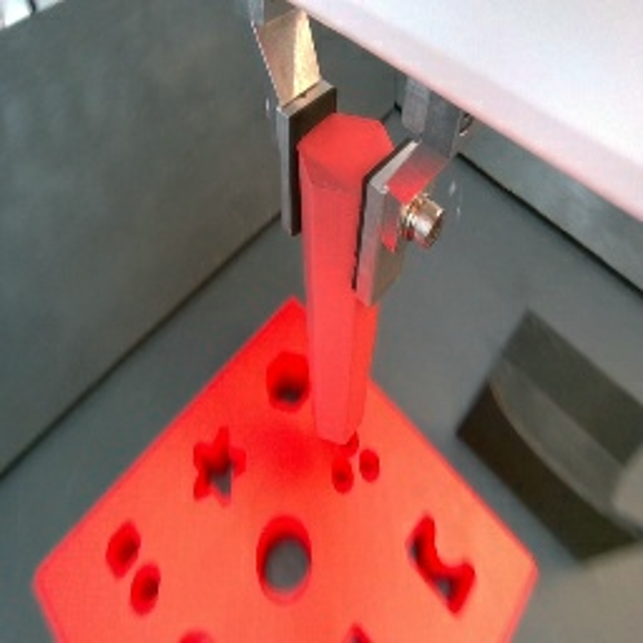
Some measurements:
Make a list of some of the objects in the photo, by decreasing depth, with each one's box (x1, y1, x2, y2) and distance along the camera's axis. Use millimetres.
- dark gray block: [460, 314, 643, 558], 335 mm
- red board with holes: [35, 301, 535, 643], 259 mm

